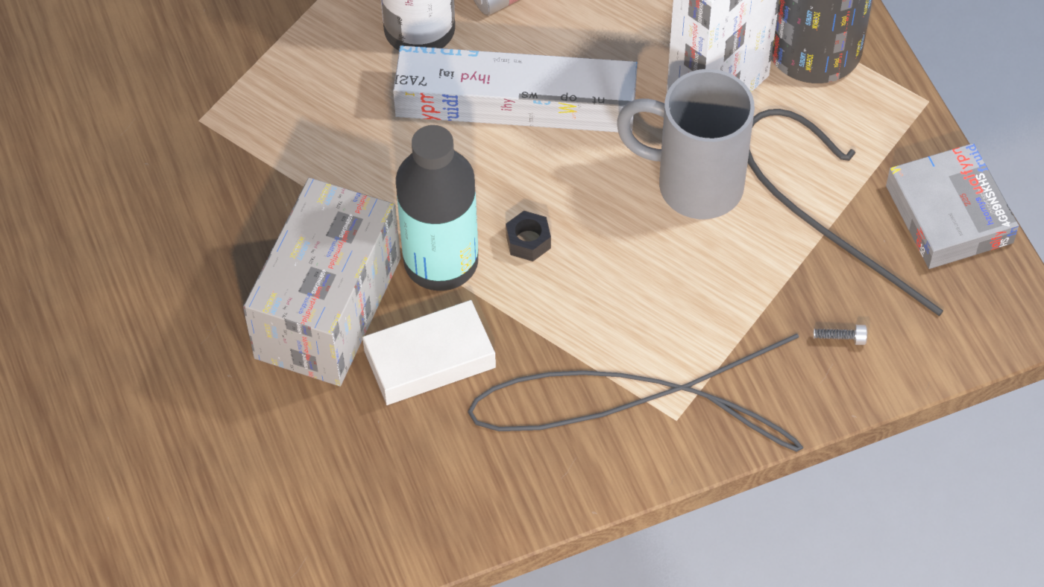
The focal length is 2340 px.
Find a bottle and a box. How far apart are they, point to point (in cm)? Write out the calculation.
Bottle: pixel (437, 211), depth ≈ 169.3 cm
Box: pixel (323, 281), depth ≈ 170.1 cm
Gap in the image plane ≈ 9.7 cm
Depth gap = 170.1 - 169.3 = 0.8 cm
Distance = √(gap in the image plane² + depth gap²) = √(9.7² + 0.8²) = 9.7 cm
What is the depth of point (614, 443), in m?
1.717
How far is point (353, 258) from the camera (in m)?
1.712
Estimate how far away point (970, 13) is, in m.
3.036
